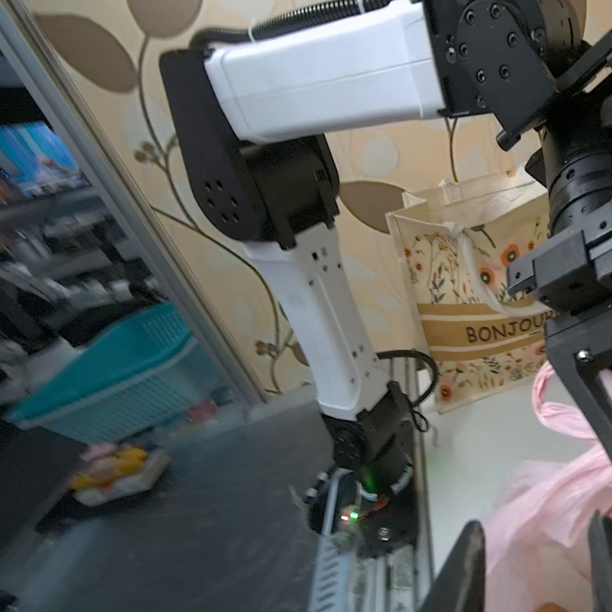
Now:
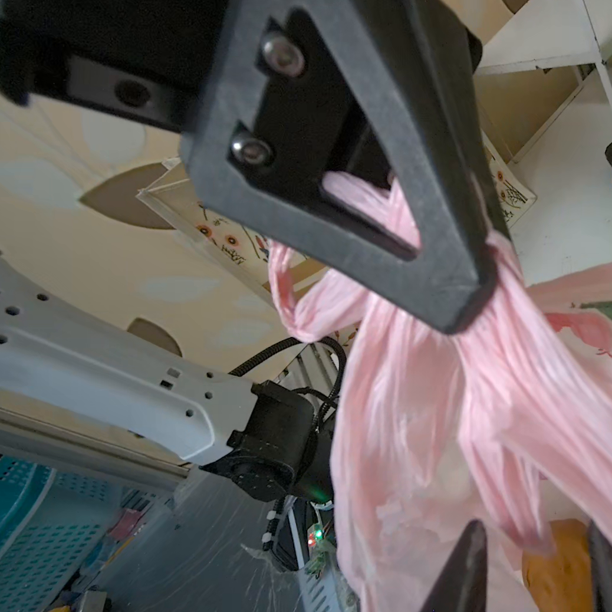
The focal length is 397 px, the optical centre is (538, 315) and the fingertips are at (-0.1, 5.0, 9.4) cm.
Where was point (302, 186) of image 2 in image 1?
[591, 368]
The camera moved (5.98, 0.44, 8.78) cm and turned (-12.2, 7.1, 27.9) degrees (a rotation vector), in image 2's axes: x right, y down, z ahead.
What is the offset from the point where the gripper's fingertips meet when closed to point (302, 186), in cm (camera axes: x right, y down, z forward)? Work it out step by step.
Match in image 1: (591, 368)
Lens distortion: small
With the camera's turn undone = (591, 368) rotated by (12.2, -7.1, -27.9) degrees = (541, 267)
Shift in x = 541 - 302 = 239 px
Pixels from centre = 541 - 538 = 3 px
Depth = (focal length * move right - pixels from centre * move ahead) / shift = (397 * 5.98 - 3 * 8.78) / 239 = (2374.06 - 26.34) / 239 = 2347.72 / 239 = 9.8 cm
Right of the camera: about -5.9 cm
Down from the camera: about -3.0 cm
From the fingertips = (right, down, depth) - fingertips = (-5.9, -3.0, 9.8) - (-0.1, 5.0, 9.4) = (-5.8, -8.0, 0.4) cm
Between the fingers? no
